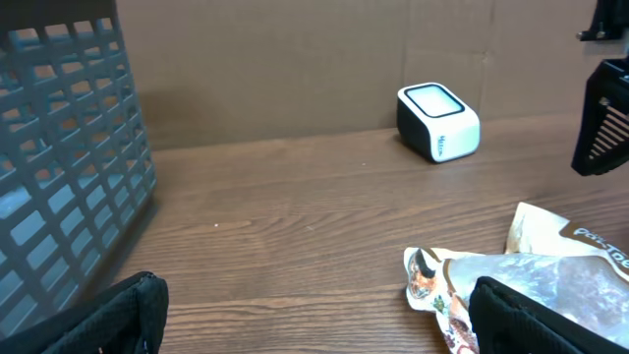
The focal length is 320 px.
Operator: how far behind pixel (x=608, y=17), depth-wise, is pixel (x=329, y=62), in centimetres?
Robot: 29.2 cm
Operator: Range to pixel (x=271, y=19), in centimetres?
Robot: 52.4 cm
Operator: Estimate the distance that separates pixel (x=499, y=133) and pixel (x=329, y=62). Give it in centimetres.
Robot: 32.1 cm
Operator: What's the length of the vector from pixel (x=271, y=19) to pixel (x=5, y=157), in centimetres?
Robot: 42.3 cm
Operator: How far are pixel (x=40, y=55) and pixel (x=608, y=17) from each other, in centimetres?
Robot: 45.3 cm
